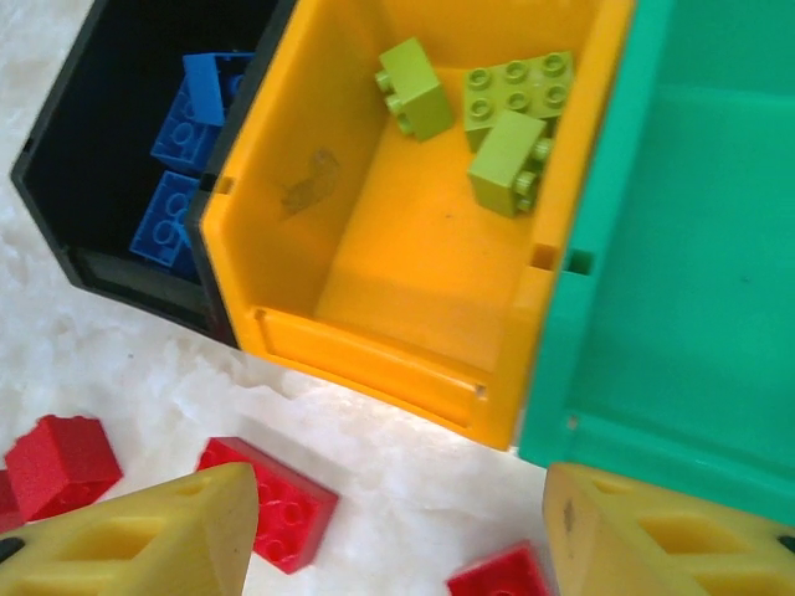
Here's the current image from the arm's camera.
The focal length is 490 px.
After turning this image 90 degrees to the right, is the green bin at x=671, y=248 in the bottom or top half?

bottom

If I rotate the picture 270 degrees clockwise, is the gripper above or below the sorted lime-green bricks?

below

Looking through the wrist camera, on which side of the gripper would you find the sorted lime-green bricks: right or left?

right

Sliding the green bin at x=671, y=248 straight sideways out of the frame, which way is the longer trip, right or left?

left

